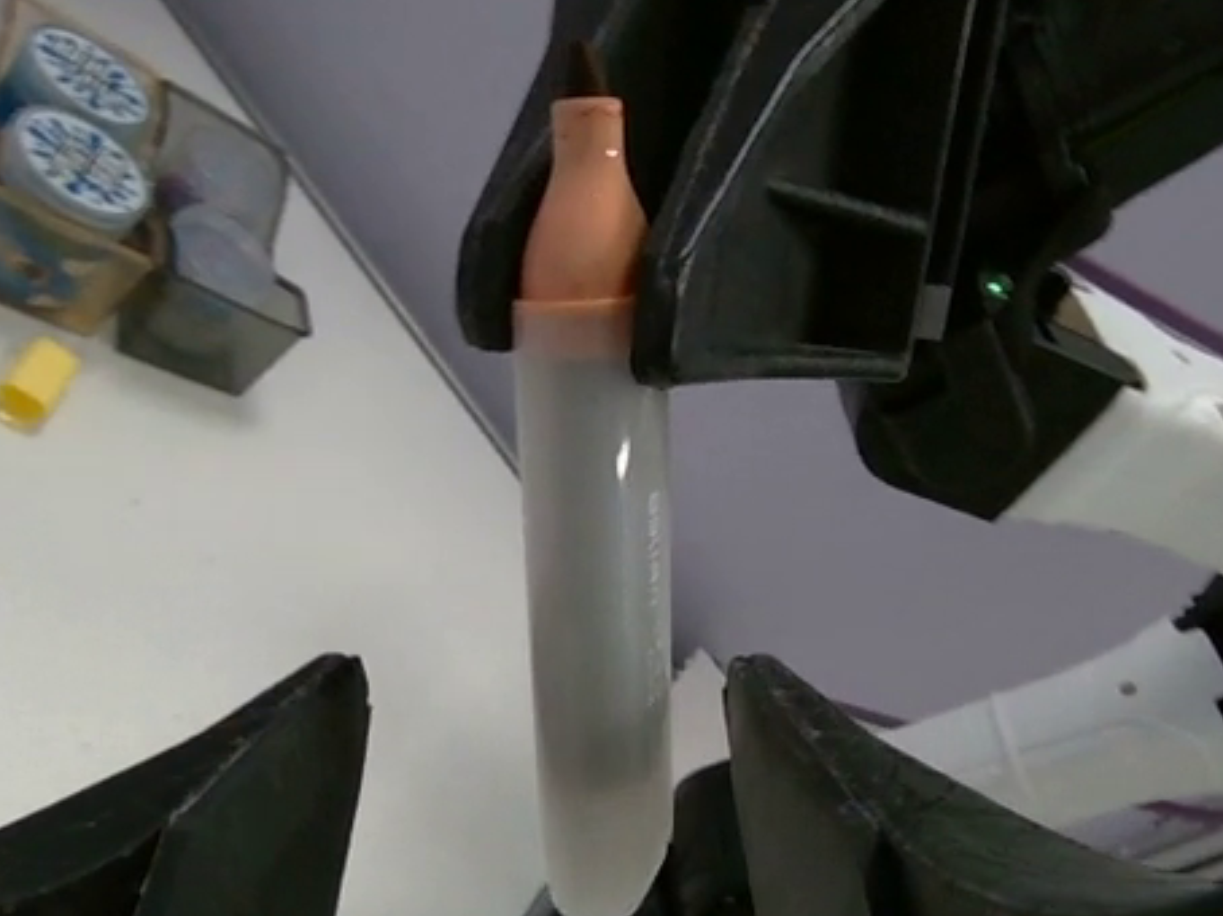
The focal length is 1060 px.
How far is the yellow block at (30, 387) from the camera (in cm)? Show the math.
Real span ≈ 4.4 cm
Edge pixels: (8, 424), (58, 344)
Apparent span = √((58 - 8)² + (424 - 344)²) = 94 px
Depth = focal length × real span / apparent span = 1060 × 4.4 / 94 = 49.6 cm
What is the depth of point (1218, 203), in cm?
58.3
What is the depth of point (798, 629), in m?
0.794
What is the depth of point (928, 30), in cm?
15.7
